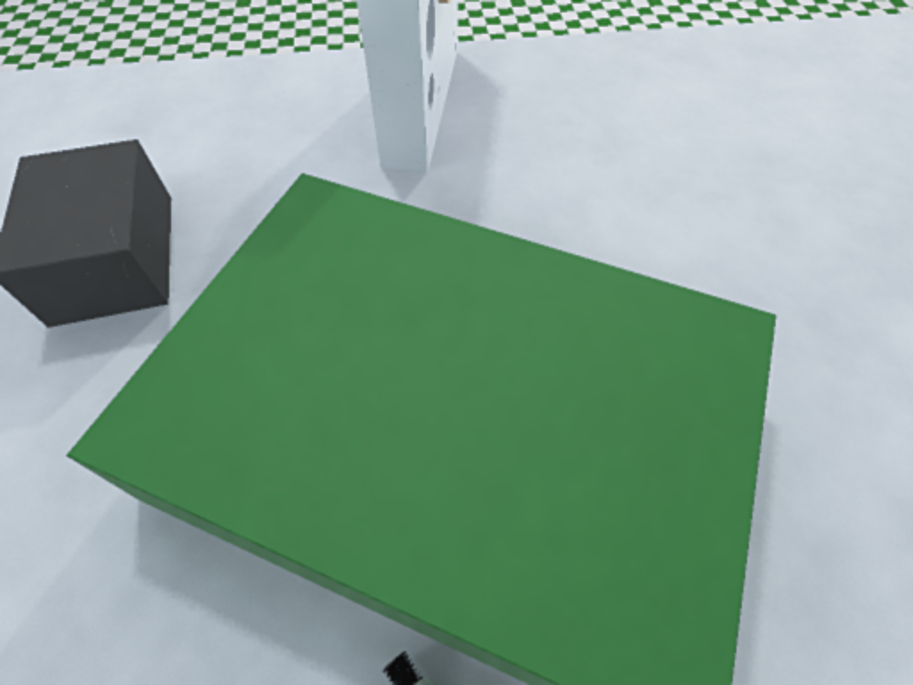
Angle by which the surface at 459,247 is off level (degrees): 0
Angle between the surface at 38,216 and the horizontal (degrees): 0
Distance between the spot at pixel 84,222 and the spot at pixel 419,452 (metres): 0.231
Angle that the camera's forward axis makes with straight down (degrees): 33
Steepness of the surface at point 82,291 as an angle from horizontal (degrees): 90
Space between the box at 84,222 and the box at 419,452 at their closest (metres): 0.061
